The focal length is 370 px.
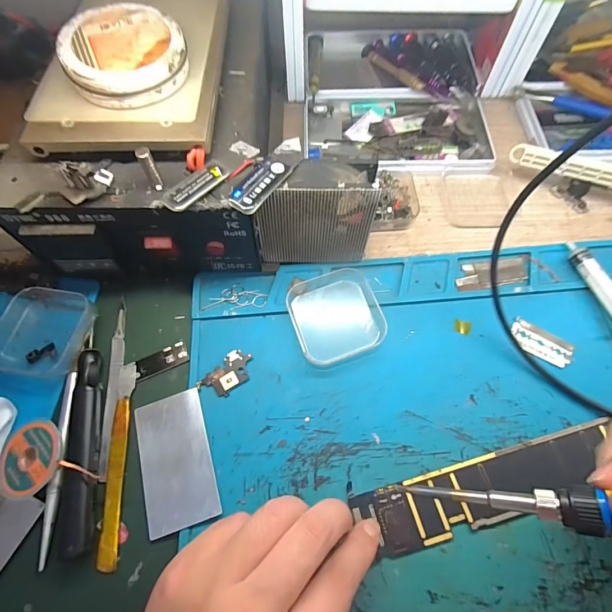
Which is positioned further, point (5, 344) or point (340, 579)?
point (5, 344)

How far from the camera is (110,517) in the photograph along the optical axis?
0.226 m

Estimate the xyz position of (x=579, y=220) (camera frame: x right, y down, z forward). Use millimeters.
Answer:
(241, -76, 323)

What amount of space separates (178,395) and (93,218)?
0.417ft

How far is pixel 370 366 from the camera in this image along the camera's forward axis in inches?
10.38

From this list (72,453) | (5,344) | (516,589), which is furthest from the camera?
(5,344)

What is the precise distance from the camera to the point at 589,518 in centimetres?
15.4

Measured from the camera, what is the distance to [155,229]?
23.6 cm

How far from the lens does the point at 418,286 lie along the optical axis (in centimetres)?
28.8

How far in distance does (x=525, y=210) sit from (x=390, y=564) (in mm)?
297

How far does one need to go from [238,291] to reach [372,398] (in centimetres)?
12.9

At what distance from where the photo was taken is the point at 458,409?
0.251 m

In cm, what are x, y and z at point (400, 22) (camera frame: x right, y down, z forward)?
(11.1, -33.4, 42.5)

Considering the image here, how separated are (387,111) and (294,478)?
0.348 metres

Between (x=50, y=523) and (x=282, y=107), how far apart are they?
391mm

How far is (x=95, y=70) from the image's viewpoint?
8.24 inches

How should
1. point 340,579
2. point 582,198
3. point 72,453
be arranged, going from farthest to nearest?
1. point 582,198
2. point 72,453
3. point 340,579

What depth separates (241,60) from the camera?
0.275 metres

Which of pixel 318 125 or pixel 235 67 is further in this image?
pixel 318 125

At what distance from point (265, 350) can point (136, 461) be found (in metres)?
0.110

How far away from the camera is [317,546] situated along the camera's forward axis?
0.173 metres

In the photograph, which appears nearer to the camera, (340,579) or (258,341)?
(340,579)

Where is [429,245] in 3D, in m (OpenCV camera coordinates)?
(0.106, -0.052, 0.314)
